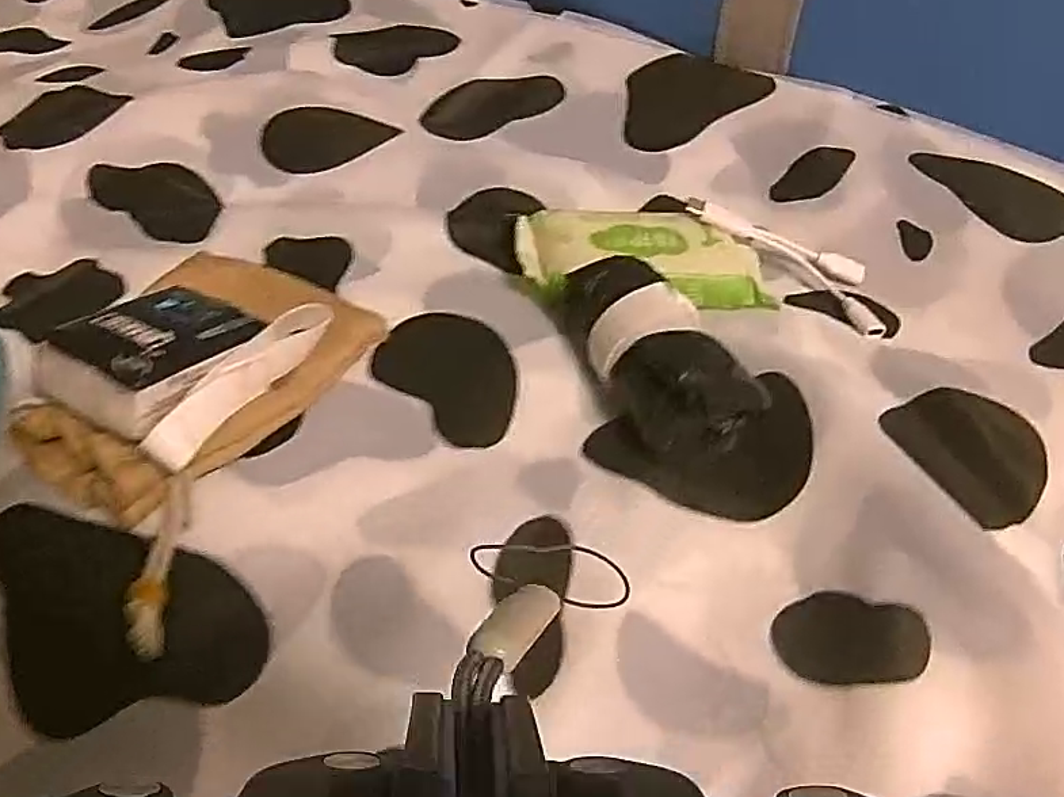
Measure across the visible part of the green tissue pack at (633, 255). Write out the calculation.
Physical size ~ 10.6 cm
Edges: (515, 247), (759, 265)
Size in pixels = sqrt((759 - 515)**2 + (265 - 247)**2) = 245 px
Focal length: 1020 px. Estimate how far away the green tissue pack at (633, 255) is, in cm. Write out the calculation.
Depth = focal length * physical size / size in pixels = 1020 * 10.6 / 245 = 44.1 cm
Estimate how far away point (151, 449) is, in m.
0.303
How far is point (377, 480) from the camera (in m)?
0.337
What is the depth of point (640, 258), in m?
0.412
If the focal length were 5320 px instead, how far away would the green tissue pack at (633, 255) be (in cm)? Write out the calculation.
Depth = focal length * physical size / size in pixels = 5320 * 10.6 / 245 = 230.2 cm
